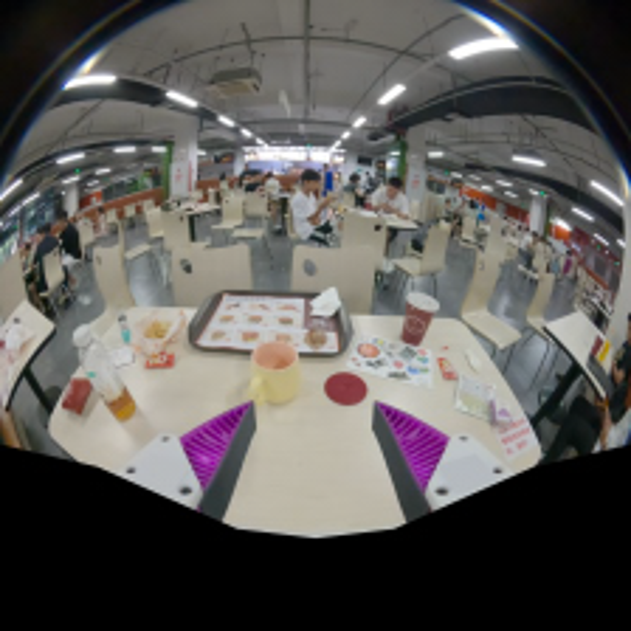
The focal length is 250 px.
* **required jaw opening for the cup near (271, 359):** 87 millimeters.
